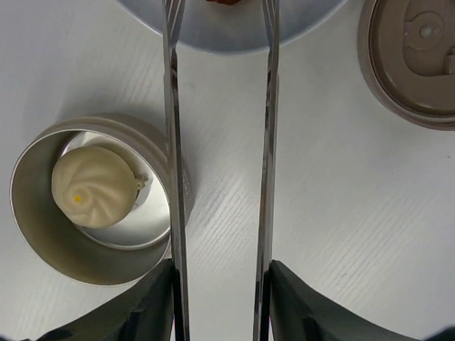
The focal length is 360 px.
(1) Measure the width of the beige ball from the image. Answer in meters. Leave out the unit.
Solution: 0.053
(2) Checking: how far is the beige ball seen at (95,185) from the lid seen at (436,55) in meters? Leave out the unit.
Solution: 0.229
(3) What's the distance from my viewpoint to the lid seen at (436,55) in meters? Leave out the unit.
Solution: 0.215
